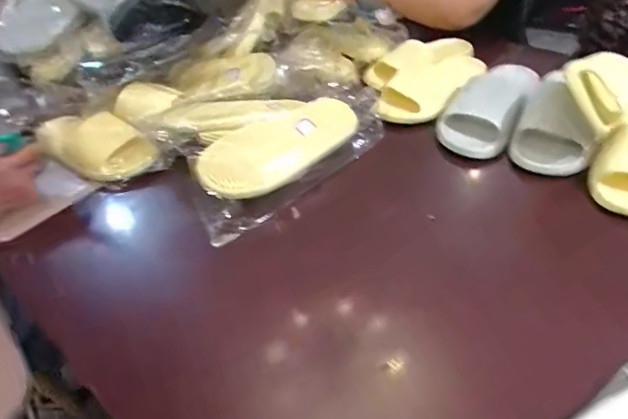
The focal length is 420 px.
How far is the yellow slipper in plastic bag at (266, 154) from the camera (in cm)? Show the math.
Edge pixels: (200, 185), (356, 116)
True span parallel to the image plane ≈ 25.6 cm
Span in the image = √((356 - 200)² + (185 - 116)²) = 171 px
Distance = focal length · true span / span in the image = 420 · 25.6 / 171 = 62.9 cm
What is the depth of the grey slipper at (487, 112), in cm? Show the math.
Edge pixels: (510, 64), (463, 156)
True span parallel to the image plane ≈ 17.3 cm
Span in the image = √((510 - 463)² + (156 - 64)²) = 103 px
Distance = focal length · true span / span in the image = 420 · 17.3 / 103 = 70.5 cm
